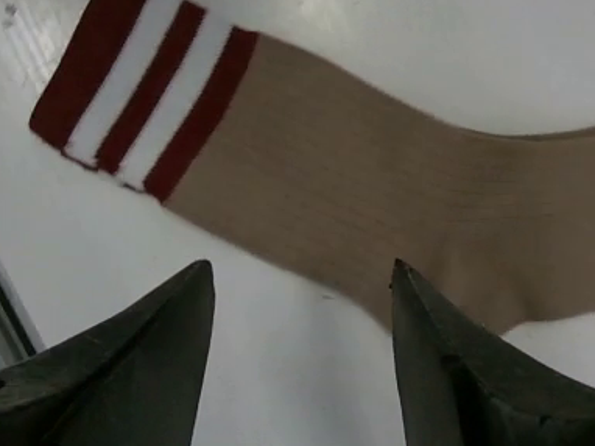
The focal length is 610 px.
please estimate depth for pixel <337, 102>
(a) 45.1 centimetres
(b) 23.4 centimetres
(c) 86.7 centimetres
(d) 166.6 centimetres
(b)
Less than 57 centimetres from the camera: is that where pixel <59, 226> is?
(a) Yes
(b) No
(a)
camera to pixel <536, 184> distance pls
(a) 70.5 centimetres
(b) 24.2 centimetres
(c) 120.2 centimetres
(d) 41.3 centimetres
(b)
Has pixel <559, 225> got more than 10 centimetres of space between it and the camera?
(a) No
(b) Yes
(b)
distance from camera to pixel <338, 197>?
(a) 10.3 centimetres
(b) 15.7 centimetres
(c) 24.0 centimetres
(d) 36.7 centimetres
(c)
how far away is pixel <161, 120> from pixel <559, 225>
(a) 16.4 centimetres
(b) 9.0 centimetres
(a)
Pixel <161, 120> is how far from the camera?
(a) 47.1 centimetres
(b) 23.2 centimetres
(b)
